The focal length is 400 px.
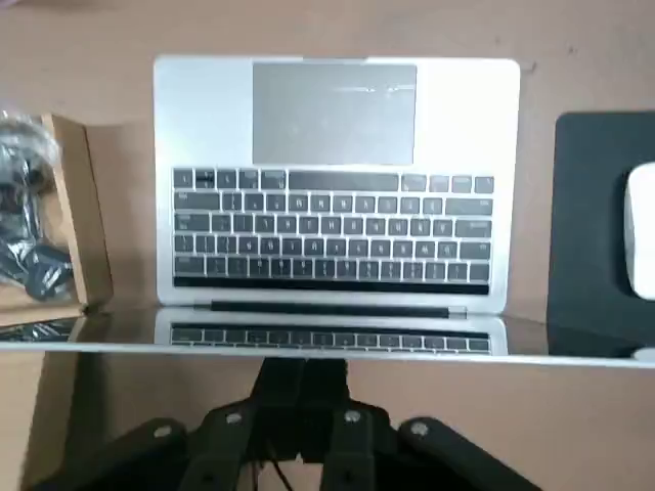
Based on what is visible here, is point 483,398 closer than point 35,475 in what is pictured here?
No

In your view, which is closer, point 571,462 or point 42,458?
point 42,458

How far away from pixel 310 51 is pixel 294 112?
5.4cm

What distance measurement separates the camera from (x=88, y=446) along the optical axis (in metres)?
0.370

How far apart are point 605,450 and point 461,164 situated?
0.290 m

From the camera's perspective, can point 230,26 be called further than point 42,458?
Yes

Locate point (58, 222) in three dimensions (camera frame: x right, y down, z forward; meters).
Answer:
(-0.240, -0.024, 0.346)

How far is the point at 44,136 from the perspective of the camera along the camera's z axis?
300 millimetres

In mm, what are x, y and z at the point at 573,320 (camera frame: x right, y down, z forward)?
(214, 63, 346)

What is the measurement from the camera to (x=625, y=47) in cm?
32.4

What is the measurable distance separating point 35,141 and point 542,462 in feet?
1.659

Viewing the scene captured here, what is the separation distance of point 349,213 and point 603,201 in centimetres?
21.7

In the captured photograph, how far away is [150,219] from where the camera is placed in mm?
350

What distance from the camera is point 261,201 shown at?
33.8 cm

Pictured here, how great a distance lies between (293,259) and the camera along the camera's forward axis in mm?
344

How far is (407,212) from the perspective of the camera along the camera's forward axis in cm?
33.6

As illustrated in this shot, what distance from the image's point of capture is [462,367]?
0.353m

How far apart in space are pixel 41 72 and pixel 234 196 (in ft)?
0.660

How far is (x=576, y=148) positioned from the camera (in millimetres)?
333

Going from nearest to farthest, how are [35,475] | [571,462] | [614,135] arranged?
1. [35,475]
2. [614,135]
3. [571,462]

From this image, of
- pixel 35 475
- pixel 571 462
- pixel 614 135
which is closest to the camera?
pixel 35 475

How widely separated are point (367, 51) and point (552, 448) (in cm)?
38.8

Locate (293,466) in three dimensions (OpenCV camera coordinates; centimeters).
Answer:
(-3.5, 20.2, 36.6)
